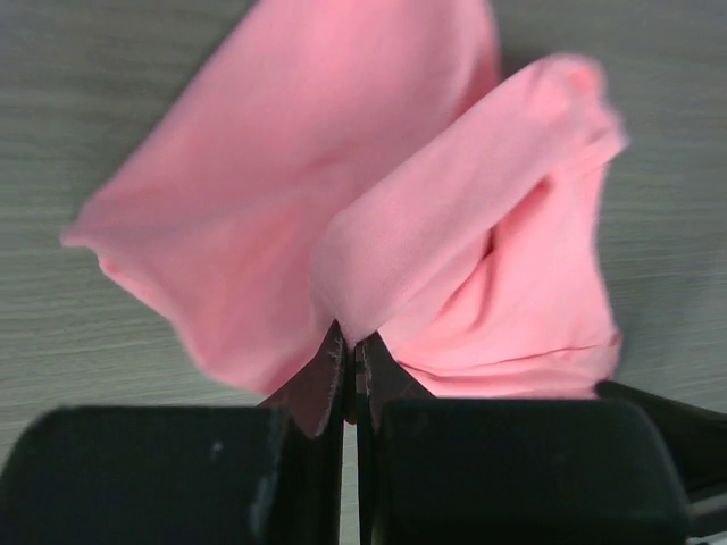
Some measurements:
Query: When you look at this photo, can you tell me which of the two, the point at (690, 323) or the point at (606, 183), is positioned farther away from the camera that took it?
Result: point at (690, 323)
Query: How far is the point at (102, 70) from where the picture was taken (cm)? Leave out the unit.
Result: 18.4
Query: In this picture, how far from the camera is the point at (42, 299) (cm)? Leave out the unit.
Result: 20.3
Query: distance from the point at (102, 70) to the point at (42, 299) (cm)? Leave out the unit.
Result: 10.5
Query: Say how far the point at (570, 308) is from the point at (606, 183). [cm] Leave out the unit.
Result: 8.4
